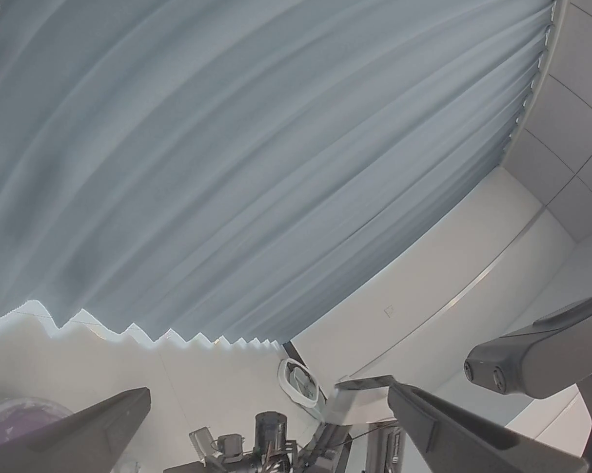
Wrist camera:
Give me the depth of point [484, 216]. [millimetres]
About 2003 millimetres.
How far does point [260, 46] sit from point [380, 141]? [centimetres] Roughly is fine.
About 52 centimetres.
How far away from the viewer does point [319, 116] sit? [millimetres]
About 632 millimetres.
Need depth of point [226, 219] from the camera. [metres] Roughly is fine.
About 0.68 metres.
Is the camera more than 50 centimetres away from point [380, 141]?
Yes.
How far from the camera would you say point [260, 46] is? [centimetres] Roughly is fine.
About 44 centimetres.
